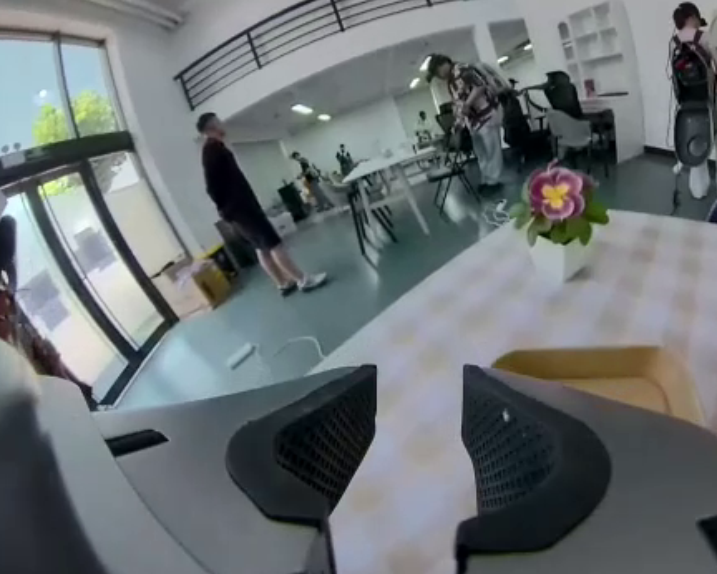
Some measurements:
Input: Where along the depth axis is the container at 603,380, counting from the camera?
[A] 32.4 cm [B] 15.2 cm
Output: B
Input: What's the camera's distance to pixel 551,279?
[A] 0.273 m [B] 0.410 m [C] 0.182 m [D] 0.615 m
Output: A
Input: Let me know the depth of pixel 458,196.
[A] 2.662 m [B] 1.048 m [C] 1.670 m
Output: A
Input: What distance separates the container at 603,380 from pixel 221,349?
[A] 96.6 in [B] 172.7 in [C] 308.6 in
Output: A
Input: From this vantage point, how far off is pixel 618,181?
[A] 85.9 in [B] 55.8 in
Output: B
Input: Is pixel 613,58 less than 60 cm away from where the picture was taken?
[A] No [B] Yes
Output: A
